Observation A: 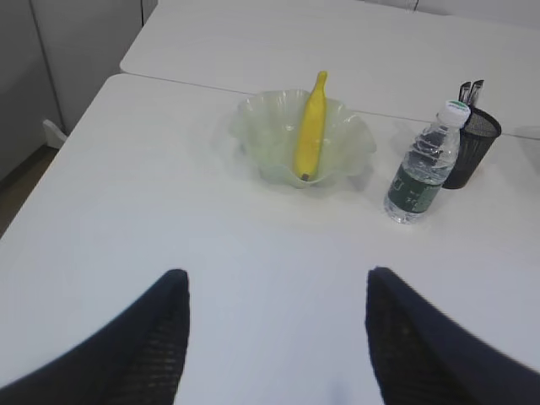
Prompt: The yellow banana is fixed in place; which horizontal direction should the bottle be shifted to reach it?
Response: Left.

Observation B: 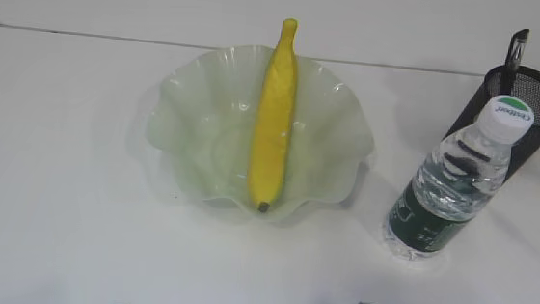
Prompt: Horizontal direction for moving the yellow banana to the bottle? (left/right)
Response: Right.

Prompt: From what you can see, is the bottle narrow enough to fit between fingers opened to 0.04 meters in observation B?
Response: No.

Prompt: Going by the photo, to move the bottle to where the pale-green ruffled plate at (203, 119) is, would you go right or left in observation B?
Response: Left.

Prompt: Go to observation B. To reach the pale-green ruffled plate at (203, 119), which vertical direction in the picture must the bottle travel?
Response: Up.

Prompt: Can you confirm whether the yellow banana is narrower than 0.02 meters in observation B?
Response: No.

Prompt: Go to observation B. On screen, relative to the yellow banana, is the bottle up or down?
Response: Down.

